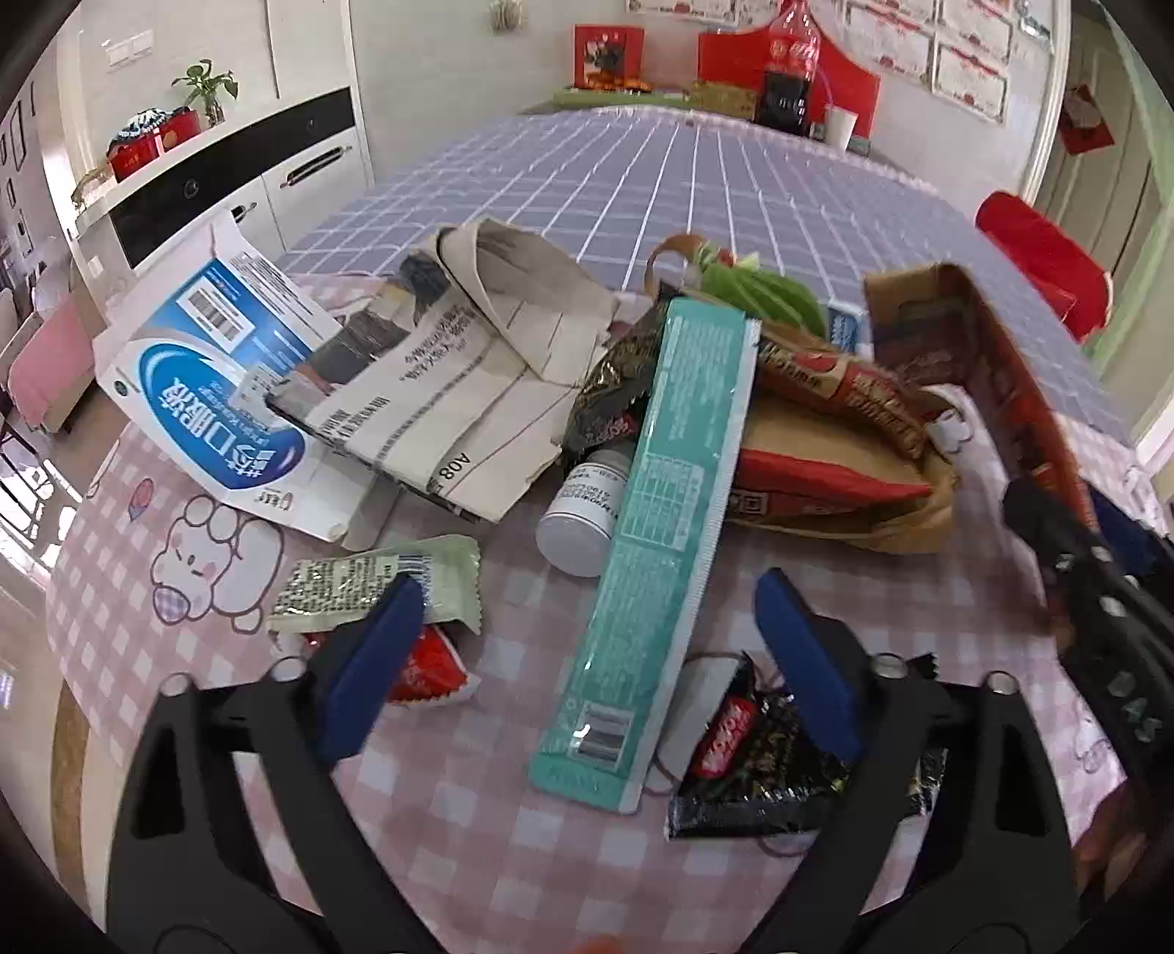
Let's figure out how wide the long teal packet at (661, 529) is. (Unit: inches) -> About 1.1 in
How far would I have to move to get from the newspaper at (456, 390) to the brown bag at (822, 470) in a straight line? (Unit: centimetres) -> About 12.7 cm
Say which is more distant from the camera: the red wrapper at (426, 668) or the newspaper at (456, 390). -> The newspaper
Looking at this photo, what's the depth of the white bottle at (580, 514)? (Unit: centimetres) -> About 12.7 cm
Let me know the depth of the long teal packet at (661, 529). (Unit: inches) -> About 4.7 in
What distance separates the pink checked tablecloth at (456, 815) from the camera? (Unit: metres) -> About 0.092 m
